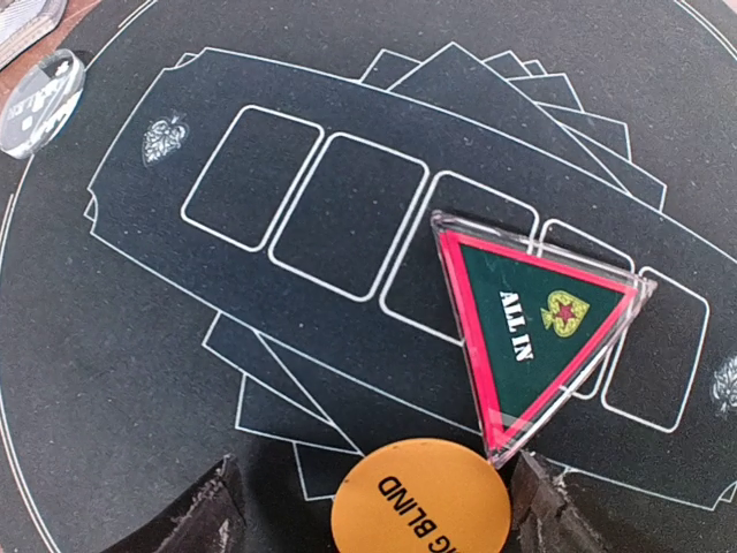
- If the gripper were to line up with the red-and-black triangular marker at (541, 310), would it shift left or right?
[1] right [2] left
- 1
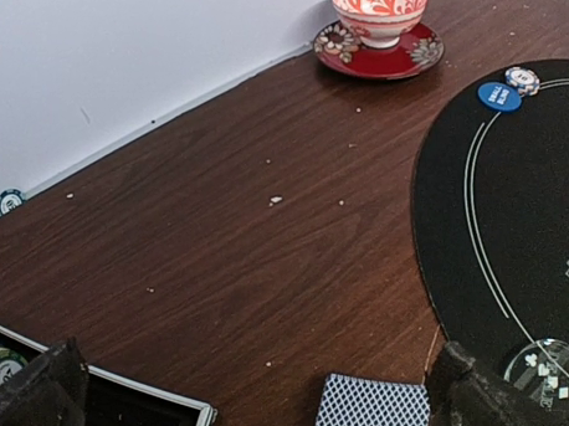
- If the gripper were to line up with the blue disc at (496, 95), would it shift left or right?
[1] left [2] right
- 2
